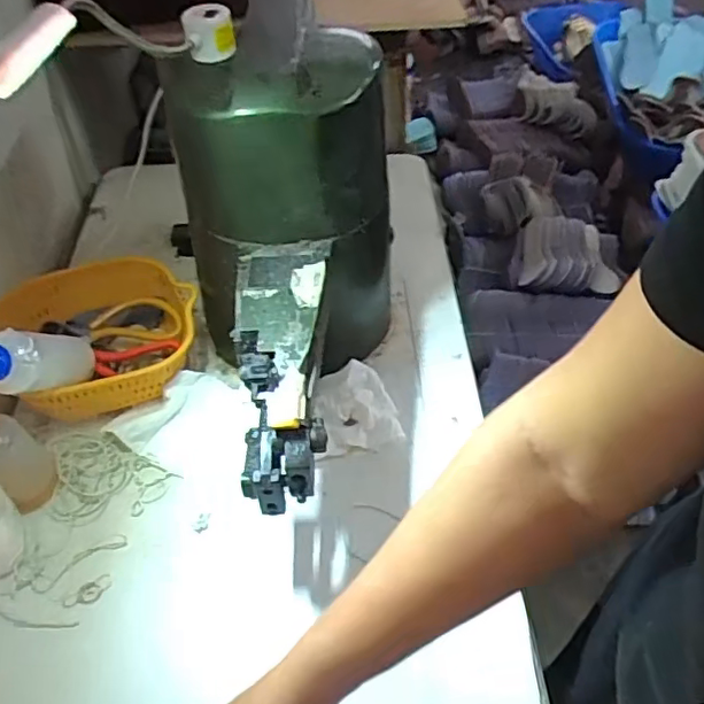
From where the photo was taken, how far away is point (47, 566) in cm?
60.5

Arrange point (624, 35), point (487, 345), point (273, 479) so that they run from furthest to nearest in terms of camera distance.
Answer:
point (624, 35) → point (487, 345) → point (273, 479)

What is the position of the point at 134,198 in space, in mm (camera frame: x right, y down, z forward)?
(-353, -249, 1079)

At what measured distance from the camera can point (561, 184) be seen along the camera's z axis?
5.768ft

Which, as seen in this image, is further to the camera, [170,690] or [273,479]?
[170,690]

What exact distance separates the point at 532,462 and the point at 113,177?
92.5cm

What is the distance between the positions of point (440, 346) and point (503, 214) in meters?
1.026

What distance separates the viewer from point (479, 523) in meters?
0.355

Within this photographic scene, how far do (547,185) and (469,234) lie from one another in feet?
0.806

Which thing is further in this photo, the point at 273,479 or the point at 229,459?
the point at 229,459

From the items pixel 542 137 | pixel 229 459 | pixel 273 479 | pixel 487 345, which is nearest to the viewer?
pixel 273 479

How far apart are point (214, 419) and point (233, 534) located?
0.444 feet

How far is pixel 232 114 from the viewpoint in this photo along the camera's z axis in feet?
1.811

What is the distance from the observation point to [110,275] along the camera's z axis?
79.2 cm

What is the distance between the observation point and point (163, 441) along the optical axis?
68.5 centimetres

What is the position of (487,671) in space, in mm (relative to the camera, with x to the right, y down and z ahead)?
(112, 263, 521)

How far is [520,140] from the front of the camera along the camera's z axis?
1.934 metres

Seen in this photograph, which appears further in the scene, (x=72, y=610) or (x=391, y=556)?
(x=72, y=610)

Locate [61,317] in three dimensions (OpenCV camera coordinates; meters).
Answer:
(-0.351, -0.041, 0.794)

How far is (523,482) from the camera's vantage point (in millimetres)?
350

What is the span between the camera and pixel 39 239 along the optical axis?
0.878 m

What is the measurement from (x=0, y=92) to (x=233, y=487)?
42.4 centimetres

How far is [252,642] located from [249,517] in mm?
116
